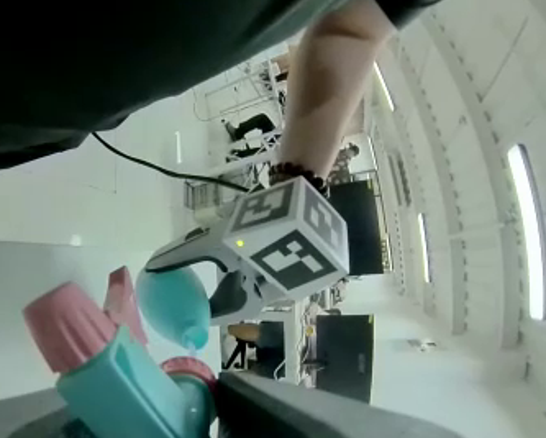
Prompt: In three-dimensional space, how far apart are point (x=341, y=266) and point (x=186, y=296)? Measure in cm. Return JSON.
Response: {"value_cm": 15.2}

Prompt: In three-dimensional space, how far apart are point (x=53, y=205) and point (x=102, y=222)? Measure in cm. Return JSON.
Response: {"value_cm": 28.1}

Prompt: In three-dimensional space, how far apart are point (x=36, y=281) and point (x=248, y=168)? Measure in cm. Return JSON.
Response: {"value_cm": 163.0}

Prompt: Work out whether point (x=186, y=296) or point (x=394, y=99) is the more distant one. Return JSON.
Response: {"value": "point (x=394, y=99)"}

